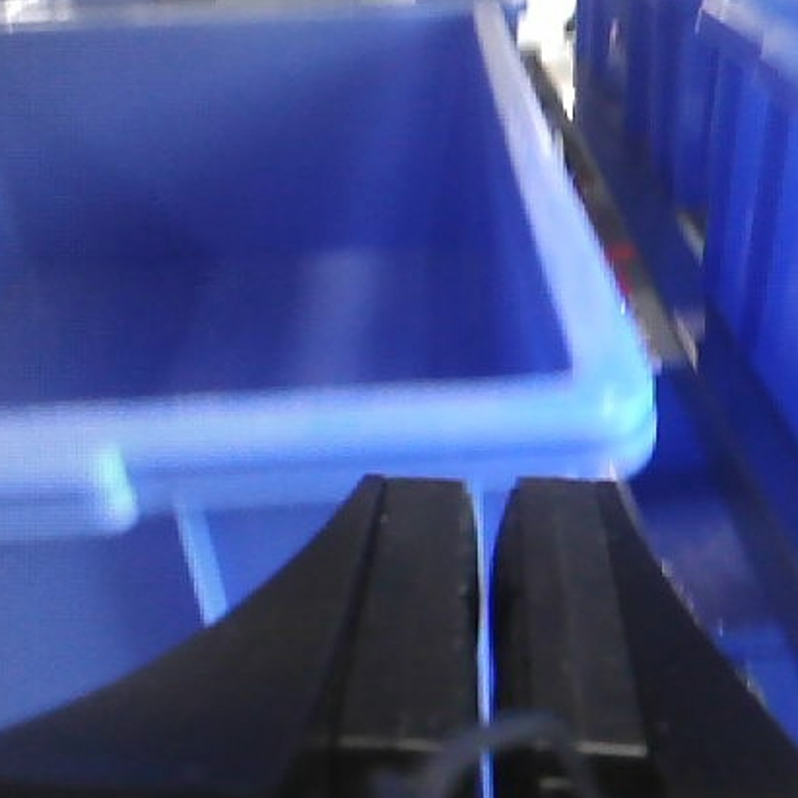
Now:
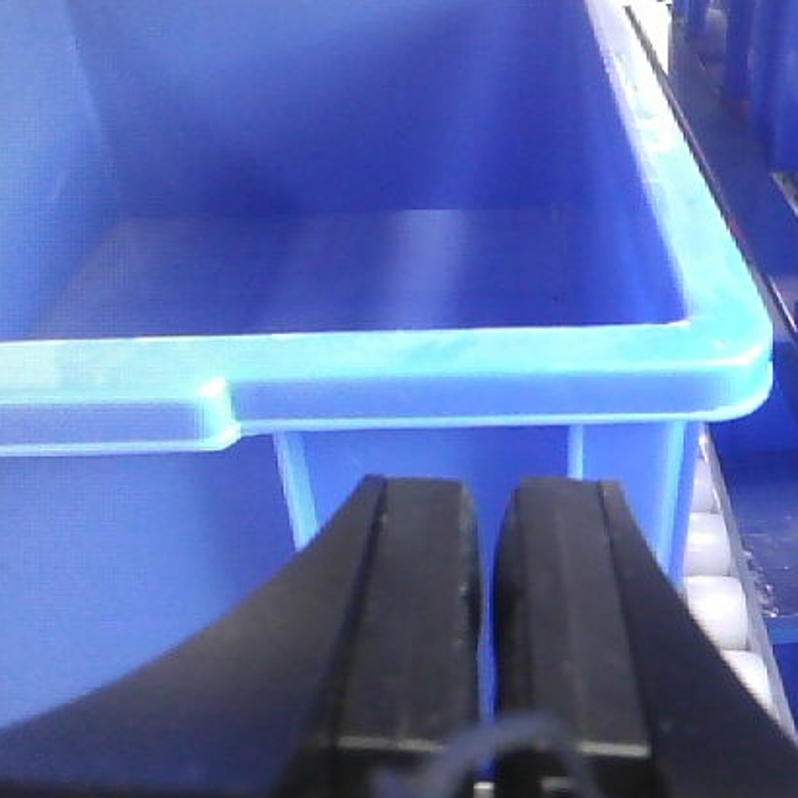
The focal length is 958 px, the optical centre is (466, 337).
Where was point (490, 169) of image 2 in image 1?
[398, 214]
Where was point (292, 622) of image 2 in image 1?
on the gripper
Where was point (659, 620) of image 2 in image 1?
on the gripper
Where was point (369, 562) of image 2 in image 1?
on the gripper
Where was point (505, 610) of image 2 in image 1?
on the gripper
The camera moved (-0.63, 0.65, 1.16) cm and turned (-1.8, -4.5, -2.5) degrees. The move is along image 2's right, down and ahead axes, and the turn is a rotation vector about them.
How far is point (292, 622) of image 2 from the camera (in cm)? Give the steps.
Same point in image 1: it moves with the camera, so can't triangulate
Estimated depth: about 8.1 cm
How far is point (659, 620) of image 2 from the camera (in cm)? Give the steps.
Same point in image 1: it moves with the camera, so can't triangulate
Estimated depth: about 8.6 cm
